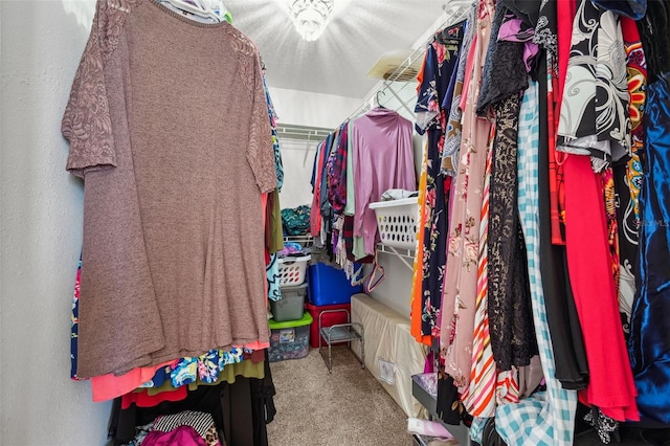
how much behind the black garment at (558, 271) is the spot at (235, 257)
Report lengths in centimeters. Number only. 32.6
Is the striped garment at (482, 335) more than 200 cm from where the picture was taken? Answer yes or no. no
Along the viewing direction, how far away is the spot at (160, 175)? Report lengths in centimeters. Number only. 107.2
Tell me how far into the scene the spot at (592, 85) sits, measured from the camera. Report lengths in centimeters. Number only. 76.4
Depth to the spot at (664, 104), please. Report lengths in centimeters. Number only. 76.4
